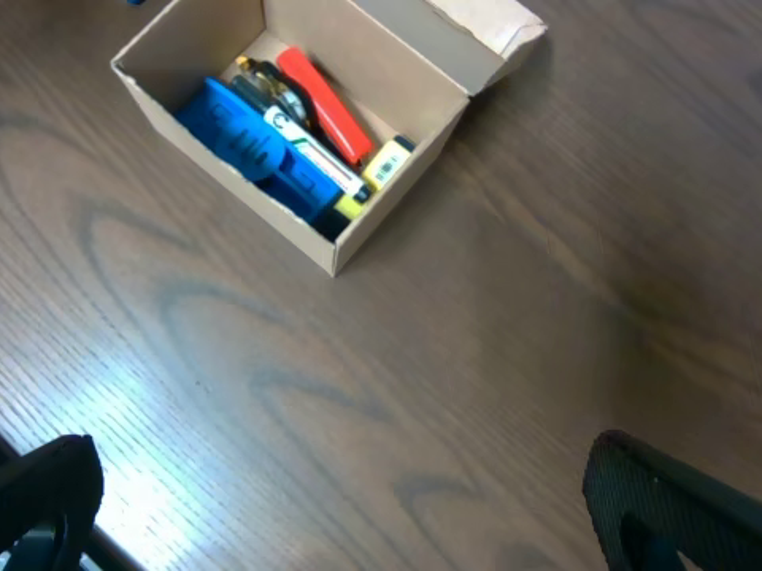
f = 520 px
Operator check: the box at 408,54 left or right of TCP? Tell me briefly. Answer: To line up with the box at 408,54, the gripper must shift right.
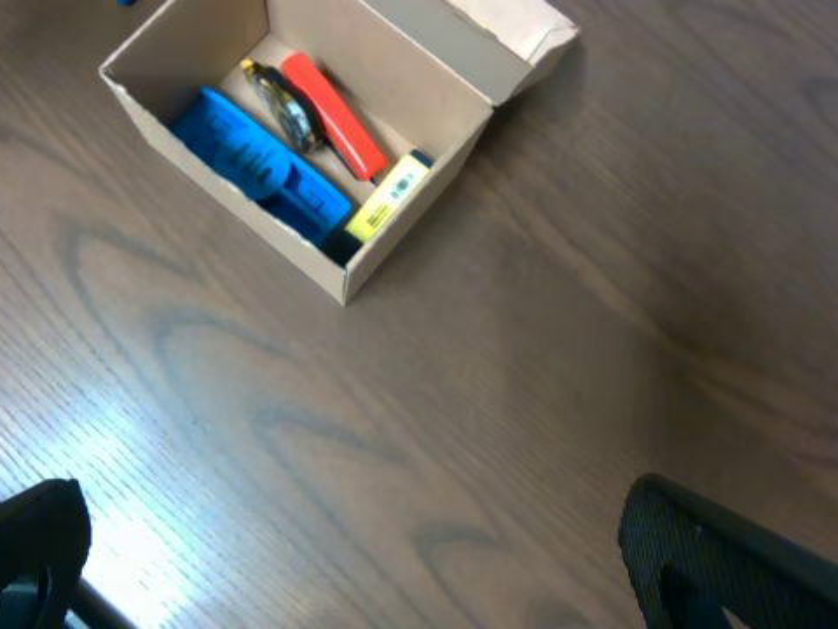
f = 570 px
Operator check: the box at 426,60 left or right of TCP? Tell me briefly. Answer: To line up with the box at 426,60, the gripper must shift right.
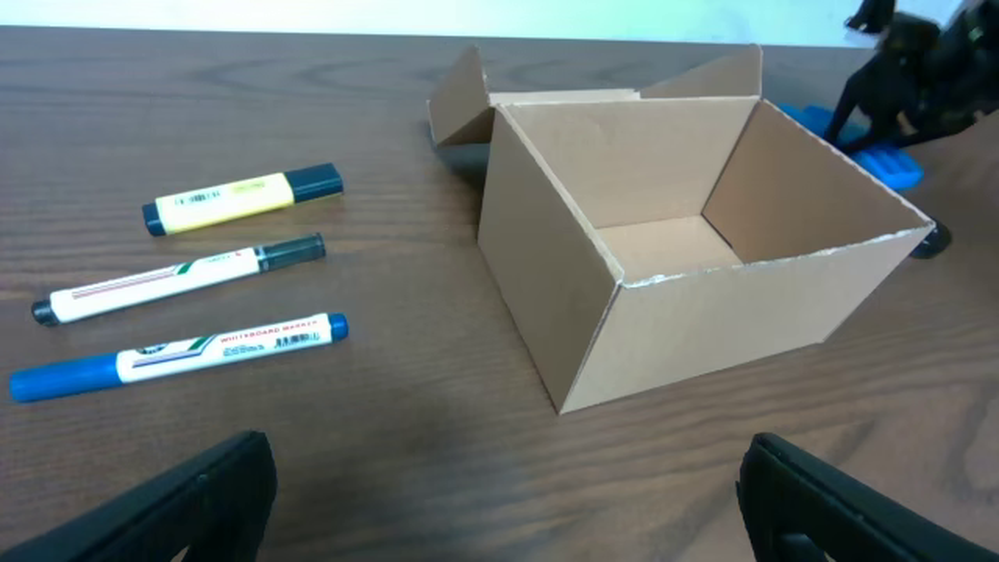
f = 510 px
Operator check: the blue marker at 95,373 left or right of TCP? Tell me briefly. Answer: To line up with the blue marker at 95,373, the gripper must shift left.
